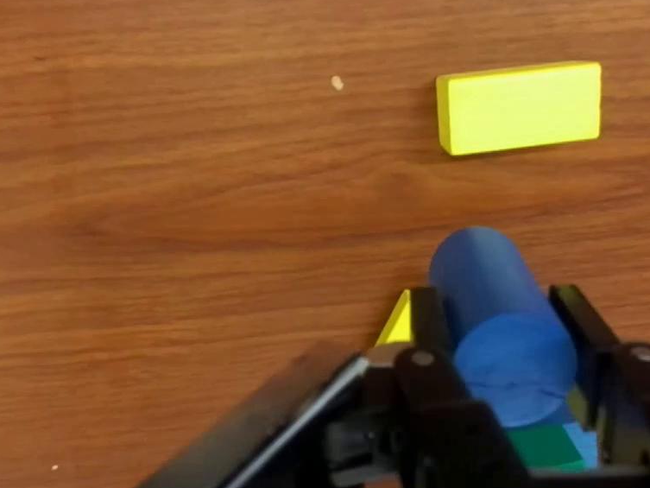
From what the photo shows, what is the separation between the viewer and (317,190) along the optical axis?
283 mm

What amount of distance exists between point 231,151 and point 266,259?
0.05 meters

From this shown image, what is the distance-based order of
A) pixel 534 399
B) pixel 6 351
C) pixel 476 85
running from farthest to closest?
pixel 6 351 > pixel 476 85 > pixel 534 399

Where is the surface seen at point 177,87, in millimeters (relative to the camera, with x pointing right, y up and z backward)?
(-60, 64, -272)

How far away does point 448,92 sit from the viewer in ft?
0.79

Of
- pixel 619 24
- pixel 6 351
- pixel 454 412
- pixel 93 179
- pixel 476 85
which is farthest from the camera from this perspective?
pixel 6 351

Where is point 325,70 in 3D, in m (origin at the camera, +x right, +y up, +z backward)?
(0.001, 0.072, -0.267)

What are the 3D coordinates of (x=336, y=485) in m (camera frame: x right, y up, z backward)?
(0.002, -0.046, -0.119)

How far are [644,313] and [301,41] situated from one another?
0.21 metres

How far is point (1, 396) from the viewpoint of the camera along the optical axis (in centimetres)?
31.6

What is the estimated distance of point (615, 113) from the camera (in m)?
0.27

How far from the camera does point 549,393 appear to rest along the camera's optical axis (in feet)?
0.47

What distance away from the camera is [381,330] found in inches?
11.89

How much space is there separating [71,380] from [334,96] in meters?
0.18

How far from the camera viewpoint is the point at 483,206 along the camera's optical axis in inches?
11.14

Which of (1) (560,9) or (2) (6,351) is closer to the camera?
(1) (560,9)

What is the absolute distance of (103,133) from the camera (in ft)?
0.91

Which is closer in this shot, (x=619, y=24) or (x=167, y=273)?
(x=619, y=24)

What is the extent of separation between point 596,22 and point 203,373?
23.7 centimetres

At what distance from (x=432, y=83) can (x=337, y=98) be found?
0.04 m

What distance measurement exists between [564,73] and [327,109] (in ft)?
0.32

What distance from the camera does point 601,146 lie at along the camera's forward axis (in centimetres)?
27.3

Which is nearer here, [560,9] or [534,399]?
[534,399]
